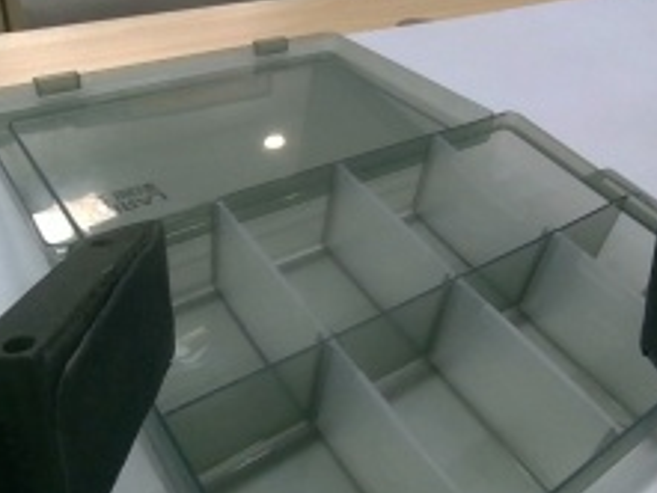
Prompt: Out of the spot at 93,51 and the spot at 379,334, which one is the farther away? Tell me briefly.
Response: The spot at 93,51 is the more distant one.

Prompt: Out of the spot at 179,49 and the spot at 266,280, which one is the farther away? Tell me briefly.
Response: The spot at 179,49 is the more distant one.

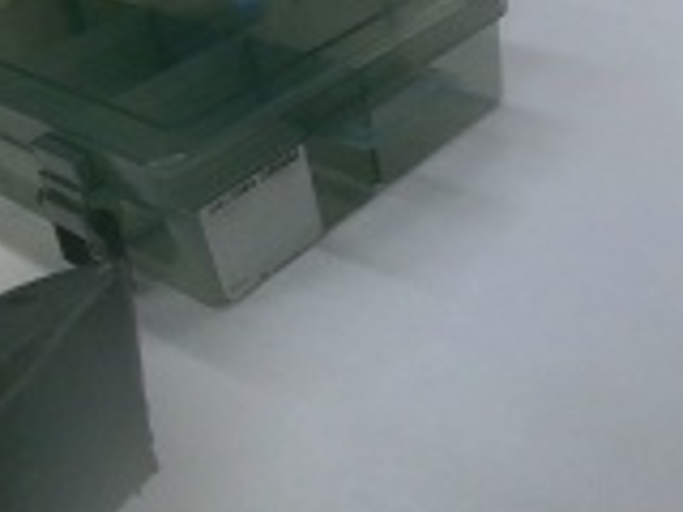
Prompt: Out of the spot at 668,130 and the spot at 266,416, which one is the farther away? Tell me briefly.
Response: The spot at 668,130 is the more distant one.

